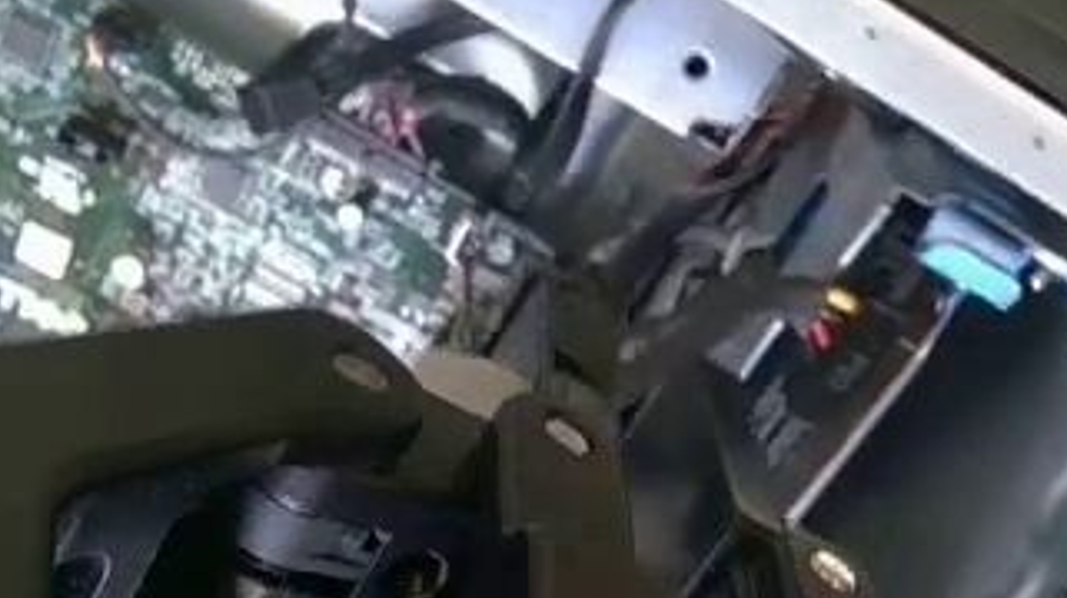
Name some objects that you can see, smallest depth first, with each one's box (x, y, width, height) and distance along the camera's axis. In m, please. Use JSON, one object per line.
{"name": "black cable", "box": [236, 10, 256, 126], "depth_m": 0.309}
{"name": "black cable", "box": [399, 70, 130, 139], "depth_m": 0.336}

